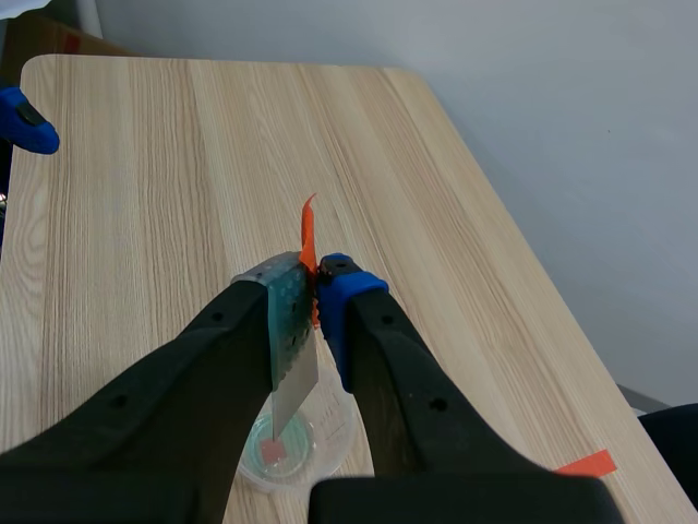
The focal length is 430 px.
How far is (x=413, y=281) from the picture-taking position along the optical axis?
19.74 inches

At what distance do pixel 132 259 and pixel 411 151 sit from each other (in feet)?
1.337

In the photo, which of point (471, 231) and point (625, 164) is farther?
point (625, 164)

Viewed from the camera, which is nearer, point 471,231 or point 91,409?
point 91,409

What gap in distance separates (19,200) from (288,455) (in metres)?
0.380

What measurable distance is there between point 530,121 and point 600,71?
13.2 centimetres

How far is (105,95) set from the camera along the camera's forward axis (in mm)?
552

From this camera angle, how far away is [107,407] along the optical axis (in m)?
0.062

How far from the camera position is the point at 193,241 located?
1.512 feet

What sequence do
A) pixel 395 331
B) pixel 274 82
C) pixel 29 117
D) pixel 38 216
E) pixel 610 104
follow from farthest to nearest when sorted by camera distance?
pixel 610 104
pixel 274 82
pixel 38 216
pixel 29 117
pixel 395 331

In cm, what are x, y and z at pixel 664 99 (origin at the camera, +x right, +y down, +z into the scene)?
(50.7, -26.2, 68.9)

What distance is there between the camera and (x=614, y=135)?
29.70 inches

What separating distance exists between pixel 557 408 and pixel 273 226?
371 millimetres

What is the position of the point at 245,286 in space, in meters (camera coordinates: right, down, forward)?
(-0.026, 0.006, 0.103)

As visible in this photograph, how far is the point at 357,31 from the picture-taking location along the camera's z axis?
0.742 m

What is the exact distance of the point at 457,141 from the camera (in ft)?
2.245

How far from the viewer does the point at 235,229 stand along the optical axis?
483mm

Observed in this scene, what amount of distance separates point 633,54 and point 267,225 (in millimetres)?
625

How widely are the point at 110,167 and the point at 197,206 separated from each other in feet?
0.370

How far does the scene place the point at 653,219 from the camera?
2.796 feet

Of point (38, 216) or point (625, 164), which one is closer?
point (38, 216)

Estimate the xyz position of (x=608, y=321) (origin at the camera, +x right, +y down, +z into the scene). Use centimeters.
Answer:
(66.5, 16.2, 111.5)

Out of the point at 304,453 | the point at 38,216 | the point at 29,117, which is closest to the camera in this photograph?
the point at 29,117
